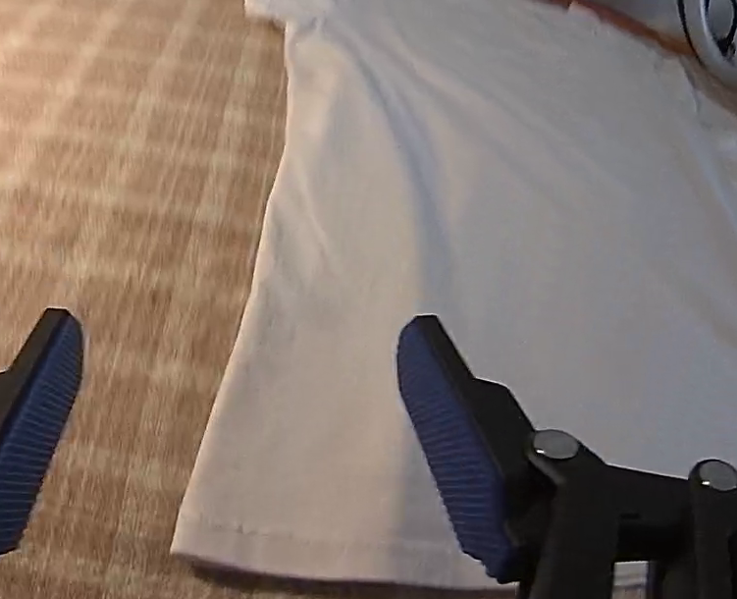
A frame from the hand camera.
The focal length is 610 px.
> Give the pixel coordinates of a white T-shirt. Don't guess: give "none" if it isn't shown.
(508, 217)
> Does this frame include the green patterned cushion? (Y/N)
N
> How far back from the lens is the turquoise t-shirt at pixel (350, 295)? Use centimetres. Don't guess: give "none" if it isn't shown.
none
